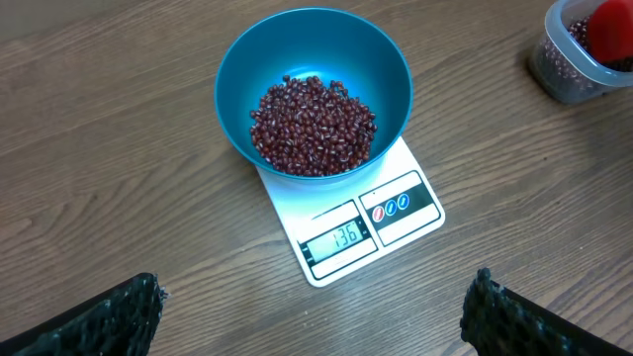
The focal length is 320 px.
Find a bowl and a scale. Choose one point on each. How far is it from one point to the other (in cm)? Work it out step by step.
Bowl: at (307, 43), depth ≈ 32.7 cm
Scale: at (354, 217), depth ≈ 32.0 cm
Difference across the image ≈ 18.3 cm
Depth difference = 32.7 - 32.0 = 0.7 cm
Distance = √(difference across the image² + depth difference²) = √(18.3² + 0.7²) = 18.3 cm
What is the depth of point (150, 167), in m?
0.360
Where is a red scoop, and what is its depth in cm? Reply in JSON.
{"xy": [609, 29], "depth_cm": 33.6}
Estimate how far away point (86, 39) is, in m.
0.422
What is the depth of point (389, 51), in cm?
29.1
